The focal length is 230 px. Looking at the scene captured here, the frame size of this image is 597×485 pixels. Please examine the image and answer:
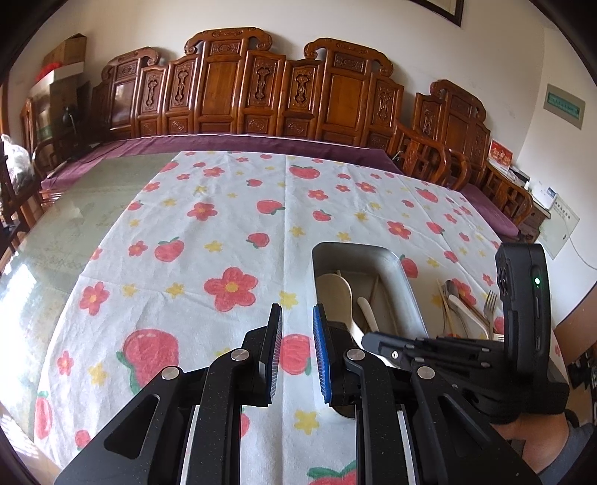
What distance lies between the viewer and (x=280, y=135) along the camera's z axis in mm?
1155

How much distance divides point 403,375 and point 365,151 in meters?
1.249

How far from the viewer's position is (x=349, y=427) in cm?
17.8

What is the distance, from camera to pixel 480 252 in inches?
17.24

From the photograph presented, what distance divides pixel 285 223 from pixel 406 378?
347 mm

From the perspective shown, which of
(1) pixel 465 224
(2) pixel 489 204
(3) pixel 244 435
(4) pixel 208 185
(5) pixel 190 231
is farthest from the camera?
(2) pixel 489 204

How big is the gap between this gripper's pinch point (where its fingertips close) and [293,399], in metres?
0.128

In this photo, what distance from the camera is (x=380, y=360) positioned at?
0.073 meters

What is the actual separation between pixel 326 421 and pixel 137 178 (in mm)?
633

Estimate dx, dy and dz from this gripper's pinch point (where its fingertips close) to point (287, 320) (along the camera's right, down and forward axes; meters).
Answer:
(-0.012, 0.043, 0.132)

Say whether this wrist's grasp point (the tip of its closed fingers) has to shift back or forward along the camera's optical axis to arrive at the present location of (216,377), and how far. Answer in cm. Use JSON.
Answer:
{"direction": "back", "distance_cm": 6.4}

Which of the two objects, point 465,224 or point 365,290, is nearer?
point 365,290

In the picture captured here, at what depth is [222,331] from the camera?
23.9 cm

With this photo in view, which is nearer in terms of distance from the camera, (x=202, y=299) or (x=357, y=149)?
(x=202, y=299)

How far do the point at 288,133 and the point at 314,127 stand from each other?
0.492 ft

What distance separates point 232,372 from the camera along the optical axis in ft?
0.230

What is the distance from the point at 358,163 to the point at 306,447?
103.5 cm

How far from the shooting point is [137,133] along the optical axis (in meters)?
1.039

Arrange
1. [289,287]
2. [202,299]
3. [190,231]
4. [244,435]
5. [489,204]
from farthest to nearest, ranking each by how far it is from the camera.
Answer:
[489,204] > [190,231] > [289,287] > [202,299] > [244,435]

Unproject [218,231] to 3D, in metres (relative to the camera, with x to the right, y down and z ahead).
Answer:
(-0.128, -0.036, 0.355)

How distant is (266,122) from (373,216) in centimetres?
97.7

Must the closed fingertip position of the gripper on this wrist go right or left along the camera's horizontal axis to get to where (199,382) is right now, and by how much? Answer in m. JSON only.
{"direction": "left", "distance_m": 0.036}

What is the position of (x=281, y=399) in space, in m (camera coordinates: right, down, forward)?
(-0.016, 0.144, 0.194)

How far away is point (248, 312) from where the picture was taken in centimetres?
26.2

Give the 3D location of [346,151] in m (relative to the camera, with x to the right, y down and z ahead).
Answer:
(0.244, -0.516, 1.060)

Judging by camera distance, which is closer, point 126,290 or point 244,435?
point 244,435

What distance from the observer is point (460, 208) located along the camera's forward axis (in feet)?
1.981
